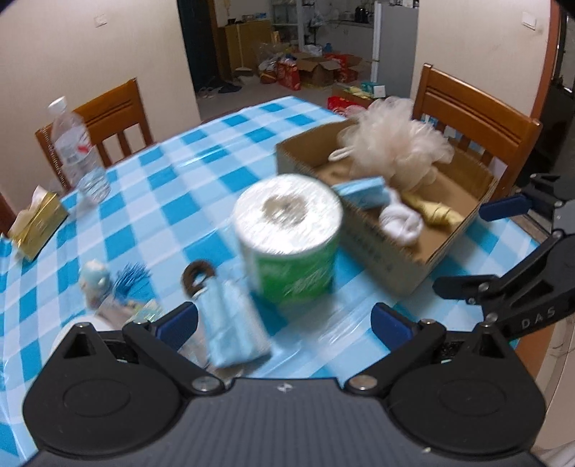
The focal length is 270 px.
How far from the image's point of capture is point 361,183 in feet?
1.029

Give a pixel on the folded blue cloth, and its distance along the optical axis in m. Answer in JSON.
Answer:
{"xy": [233, 327], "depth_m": 0.231}

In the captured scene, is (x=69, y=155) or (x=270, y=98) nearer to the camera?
(x=69, y=155)

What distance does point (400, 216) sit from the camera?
30.4 centimetres

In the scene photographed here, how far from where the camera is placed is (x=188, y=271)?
0.307 m

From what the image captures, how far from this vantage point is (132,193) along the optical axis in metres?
0.439

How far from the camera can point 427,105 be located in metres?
0.640

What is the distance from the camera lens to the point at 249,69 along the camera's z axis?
3203 mm

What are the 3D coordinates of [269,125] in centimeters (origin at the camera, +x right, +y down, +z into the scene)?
(-3.3, -26.1, 56.4)

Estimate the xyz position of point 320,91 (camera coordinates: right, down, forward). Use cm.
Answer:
(42.1, -176.6, 277.7)

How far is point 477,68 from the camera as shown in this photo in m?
1.040

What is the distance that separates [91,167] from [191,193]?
21.1 cm

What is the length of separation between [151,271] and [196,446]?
328 mm

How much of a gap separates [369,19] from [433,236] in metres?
4.795

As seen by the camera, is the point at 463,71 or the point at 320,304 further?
the point at 463,71

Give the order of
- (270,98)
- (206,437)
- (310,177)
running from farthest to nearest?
(270,98) > (310,177) > (206,437)

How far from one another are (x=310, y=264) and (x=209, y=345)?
118 mm

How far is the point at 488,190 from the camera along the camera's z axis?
298 millimetres
